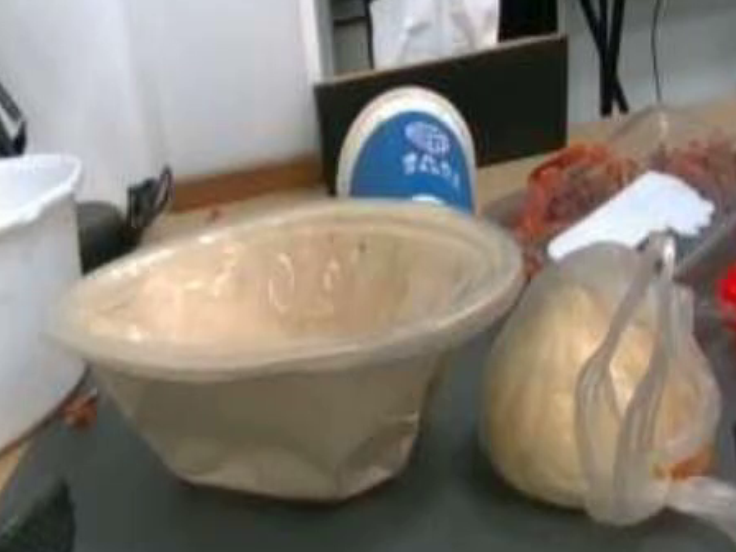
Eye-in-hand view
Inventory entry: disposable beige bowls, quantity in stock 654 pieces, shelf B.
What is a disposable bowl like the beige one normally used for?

Holding or serving food

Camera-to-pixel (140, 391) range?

28.7 cm

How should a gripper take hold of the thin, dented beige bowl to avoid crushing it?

Gently, with a light grip

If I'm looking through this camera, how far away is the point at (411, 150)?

46.2 cm

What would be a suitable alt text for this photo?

An empty beige disposable bowl sits on a dark surface beside a tied clear plastic bag.

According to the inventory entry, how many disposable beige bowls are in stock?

There are 654 pieces in stock.

